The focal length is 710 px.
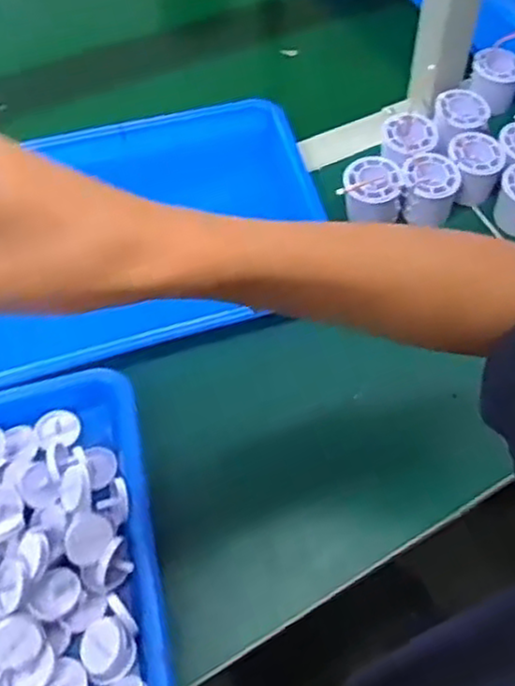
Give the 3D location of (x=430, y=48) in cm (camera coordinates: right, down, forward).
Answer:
(17.3, -29.9, 66.0)

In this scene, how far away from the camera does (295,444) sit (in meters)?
0.605

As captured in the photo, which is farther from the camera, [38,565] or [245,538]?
[245,538]

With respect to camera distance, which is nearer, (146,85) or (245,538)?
(245,538)

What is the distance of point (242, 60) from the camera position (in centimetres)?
114.8

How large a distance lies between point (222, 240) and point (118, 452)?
295mm

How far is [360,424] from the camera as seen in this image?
1.971 ft

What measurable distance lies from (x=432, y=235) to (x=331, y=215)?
31.1cm

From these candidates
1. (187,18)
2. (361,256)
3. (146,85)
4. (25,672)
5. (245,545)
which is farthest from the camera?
(187,18)

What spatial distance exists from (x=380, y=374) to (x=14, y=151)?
372 millimetres

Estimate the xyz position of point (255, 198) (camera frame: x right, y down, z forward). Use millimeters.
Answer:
(0, -159, 754)

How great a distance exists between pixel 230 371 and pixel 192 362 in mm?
32

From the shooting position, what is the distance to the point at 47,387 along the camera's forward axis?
60.1 centimetres

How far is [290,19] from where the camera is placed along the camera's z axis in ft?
3.531

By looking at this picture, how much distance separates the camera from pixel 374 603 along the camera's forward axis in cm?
68.3

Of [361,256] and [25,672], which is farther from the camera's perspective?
[25,672]

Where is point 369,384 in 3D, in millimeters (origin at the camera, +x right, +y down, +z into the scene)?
(96, 29, 600)

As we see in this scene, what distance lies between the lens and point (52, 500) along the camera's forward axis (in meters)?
0.559

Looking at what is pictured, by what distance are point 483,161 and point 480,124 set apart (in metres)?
0.055

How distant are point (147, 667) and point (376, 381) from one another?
0.823 feet

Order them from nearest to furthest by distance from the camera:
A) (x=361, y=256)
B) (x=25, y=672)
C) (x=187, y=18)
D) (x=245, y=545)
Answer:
(x=361, y=256), (x=25, y=672), (x=245, y=545), (x=187, y=18)

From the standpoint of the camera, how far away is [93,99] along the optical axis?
1.115 meters

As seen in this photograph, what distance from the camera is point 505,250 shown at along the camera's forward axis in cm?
38.7
